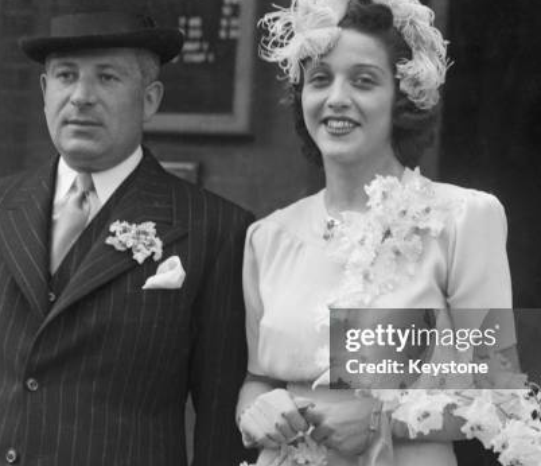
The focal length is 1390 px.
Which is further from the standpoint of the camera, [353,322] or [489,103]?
[489,103]

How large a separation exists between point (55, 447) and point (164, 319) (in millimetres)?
415

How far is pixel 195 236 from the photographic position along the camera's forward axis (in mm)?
3619

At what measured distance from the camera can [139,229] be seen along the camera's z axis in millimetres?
3561

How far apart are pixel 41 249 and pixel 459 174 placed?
5.47 ft

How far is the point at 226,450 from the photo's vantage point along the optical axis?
11.6 ft

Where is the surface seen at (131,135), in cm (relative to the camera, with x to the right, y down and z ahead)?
(-37, -26, 369)

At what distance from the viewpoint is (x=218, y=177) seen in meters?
4.86

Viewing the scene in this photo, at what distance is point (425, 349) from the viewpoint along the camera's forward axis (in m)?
3.25

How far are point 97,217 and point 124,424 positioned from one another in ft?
1.79

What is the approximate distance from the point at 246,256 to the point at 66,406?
597 millimetres

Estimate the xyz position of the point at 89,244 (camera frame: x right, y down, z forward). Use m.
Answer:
(-0.46, 0.03, 3.57)

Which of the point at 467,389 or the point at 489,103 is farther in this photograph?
the point at 489,103

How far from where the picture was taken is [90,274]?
347cm

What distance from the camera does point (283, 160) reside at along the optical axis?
4.79 metres

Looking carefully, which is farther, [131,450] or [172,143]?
[172,143]

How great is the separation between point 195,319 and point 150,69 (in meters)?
0.71

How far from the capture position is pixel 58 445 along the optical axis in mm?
3398

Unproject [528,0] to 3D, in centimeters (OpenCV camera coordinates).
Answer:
(85, -76, 459)

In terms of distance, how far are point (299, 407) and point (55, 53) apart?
1.18 m

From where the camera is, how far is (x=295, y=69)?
139 inches
